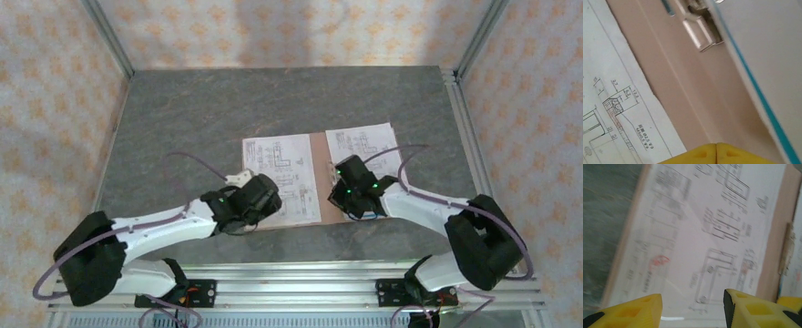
### Compute the x-y correction (tool frame, no approach) needed to point the gripper at the teal sheet at (769,113).
Approximately 2.4cm right and 1.3cm up.

### How far does the hand have to reach forward to get level with the teal sheet at (769,113)?
Approx. 1.2cm.

